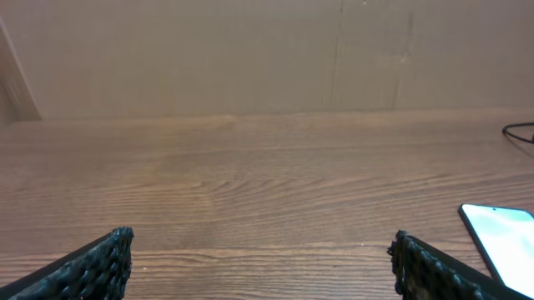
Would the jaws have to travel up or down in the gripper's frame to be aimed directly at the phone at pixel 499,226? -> down
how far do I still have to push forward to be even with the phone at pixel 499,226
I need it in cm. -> approximately 16.4 centimetres
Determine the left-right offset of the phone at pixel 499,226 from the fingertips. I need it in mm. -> right by 262 millimetres
